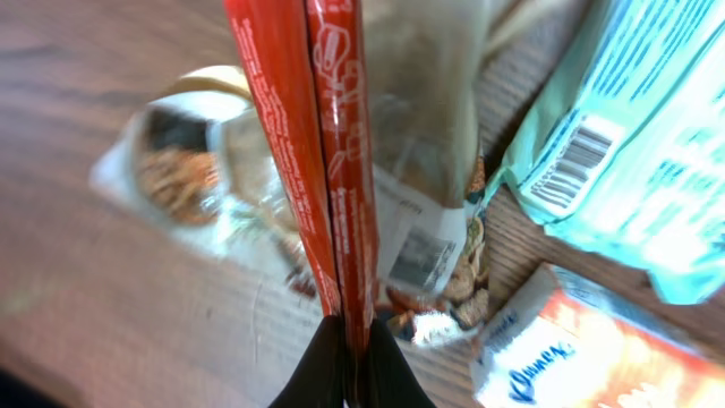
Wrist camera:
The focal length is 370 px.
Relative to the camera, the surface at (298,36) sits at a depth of 64 mm.
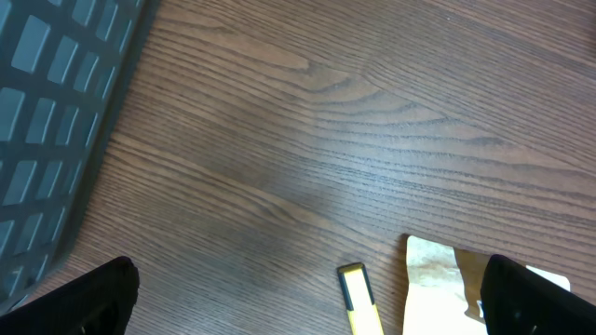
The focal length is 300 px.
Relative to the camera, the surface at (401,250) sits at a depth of 270 mm.
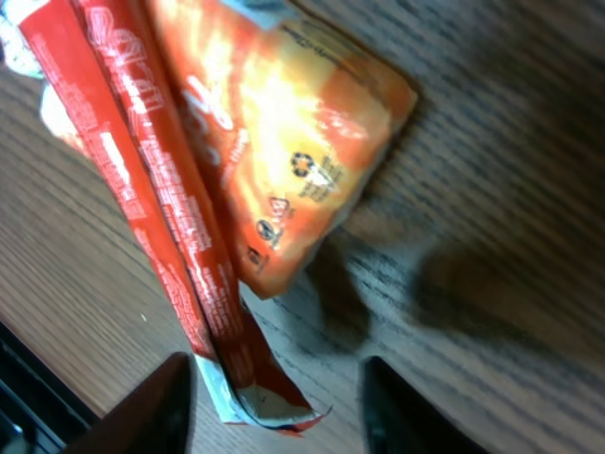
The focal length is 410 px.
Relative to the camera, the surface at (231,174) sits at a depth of 82 mm.
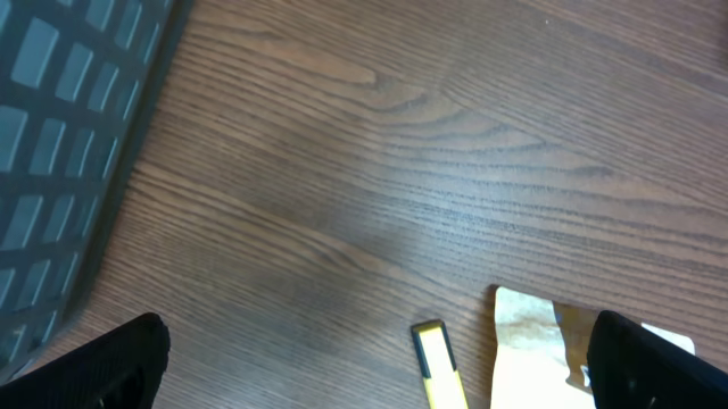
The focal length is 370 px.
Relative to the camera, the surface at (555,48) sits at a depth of 271 mm.
